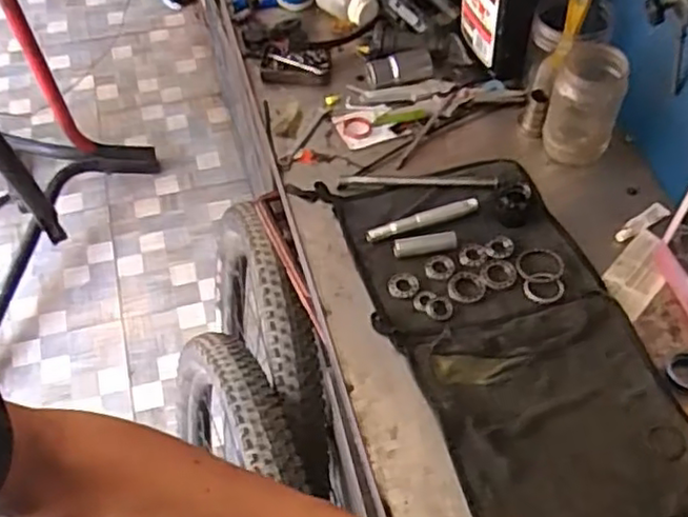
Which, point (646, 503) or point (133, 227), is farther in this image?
point (133, 227)

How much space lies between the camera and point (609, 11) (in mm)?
778

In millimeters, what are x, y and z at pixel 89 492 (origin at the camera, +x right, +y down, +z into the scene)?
(-148, 137, 393)

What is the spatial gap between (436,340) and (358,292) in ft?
0.322

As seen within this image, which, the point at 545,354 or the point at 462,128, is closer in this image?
the point at 545,354

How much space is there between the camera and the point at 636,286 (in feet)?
2.269

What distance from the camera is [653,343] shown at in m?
0.658

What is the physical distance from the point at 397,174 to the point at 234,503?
18.89 inches

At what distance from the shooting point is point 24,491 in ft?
1.261

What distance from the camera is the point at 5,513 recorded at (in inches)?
15.17

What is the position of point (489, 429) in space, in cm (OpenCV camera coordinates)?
(13.1, 15.3, 59.9)

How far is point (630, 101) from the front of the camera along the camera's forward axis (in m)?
0.782

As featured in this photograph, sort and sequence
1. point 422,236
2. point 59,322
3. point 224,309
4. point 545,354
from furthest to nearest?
point 59,322, point 224,309, point 422,236, point 545,354

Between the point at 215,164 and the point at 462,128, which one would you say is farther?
the point at 215,164

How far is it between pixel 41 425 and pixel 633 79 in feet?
2.292

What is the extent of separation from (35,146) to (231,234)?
979mm

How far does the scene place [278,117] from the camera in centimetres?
84.5

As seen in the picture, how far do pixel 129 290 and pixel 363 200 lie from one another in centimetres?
110.7

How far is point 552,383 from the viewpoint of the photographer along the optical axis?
24.79 inches

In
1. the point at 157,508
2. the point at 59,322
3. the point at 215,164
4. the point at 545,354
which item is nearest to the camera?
the point at 157,508

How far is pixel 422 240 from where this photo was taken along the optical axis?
2.374ft

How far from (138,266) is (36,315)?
10.45 inches

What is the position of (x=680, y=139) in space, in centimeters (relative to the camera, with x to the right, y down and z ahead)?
(38.3, -13.4, 78.6)
